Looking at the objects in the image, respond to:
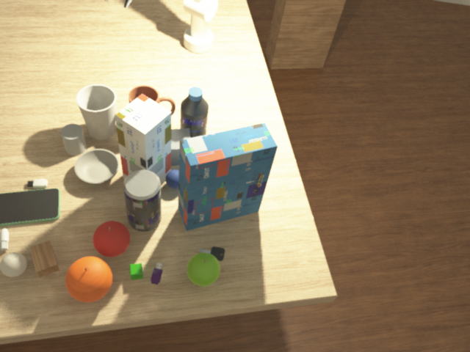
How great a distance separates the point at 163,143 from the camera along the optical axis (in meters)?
0.880

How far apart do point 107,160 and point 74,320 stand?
13.50 inches

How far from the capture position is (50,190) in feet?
3.037

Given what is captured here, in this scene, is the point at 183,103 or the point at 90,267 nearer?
the point at 90,267

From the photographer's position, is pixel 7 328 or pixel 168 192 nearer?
pixel 7 328

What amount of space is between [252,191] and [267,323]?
97.8 centimetres

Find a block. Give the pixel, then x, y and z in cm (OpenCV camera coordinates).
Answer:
(44, 259), at (-33.9, 14.8, 82.2)

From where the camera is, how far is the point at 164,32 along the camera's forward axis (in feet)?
4.181

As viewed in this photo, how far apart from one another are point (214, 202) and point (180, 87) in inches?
16.07

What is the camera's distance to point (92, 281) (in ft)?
2.506

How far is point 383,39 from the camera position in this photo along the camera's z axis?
284.6 centimetres

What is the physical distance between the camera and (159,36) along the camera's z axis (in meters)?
1.263

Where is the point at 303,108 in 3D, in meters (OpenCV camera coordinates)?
(0.358, -0.350, 2.406)

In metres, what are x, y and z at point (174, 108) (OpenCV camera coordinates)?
(-0.136, -0.152, 1.035)

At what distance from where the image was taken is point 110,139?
40.56 inches

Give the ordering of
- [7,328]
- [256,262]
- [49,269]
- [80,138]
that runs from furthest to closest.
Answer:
[80,138]
[256,262]
[49,269]
[7,328]

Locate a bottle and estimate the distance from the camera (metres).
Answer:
[194, 112], 0.967 metres

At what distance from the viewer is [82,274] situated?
76.5cm

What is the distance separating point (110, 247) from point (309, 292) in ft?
1.234
